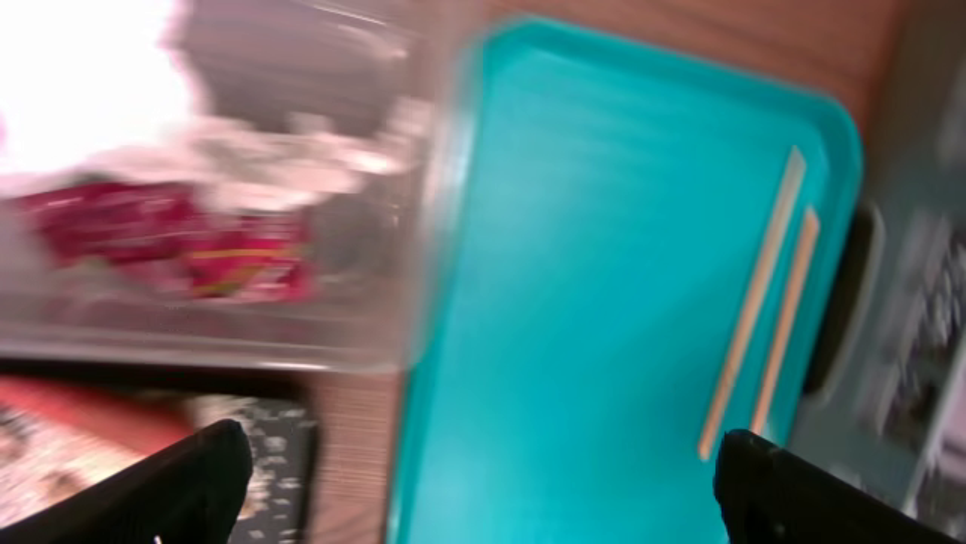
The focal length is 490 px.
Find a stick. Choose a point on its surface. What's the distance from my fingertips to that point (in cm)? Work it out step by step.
Where the fingertips would meet: pixel (479, 447), depth ≈ 9.5 cm
Stick: pixel (793, 176), depth ≈ 36.1 cm
Ahead = object depth - fingertip depth = 36.1 - 9.5 = 26.6 cm
Right of the fingertips ≈ 23.0 cm
Down from the fingertips ≈ -10.6 cm
Total distance = sqrt(ahead^2 + right^2 + down^2) = sqrt(26.6^2 + 23.0^2 + (-10.6)^2) = 36.7 cm
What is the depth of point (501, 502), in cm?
35.4
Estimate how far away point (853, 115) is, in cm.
36.8
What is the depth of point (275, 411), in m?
0.30
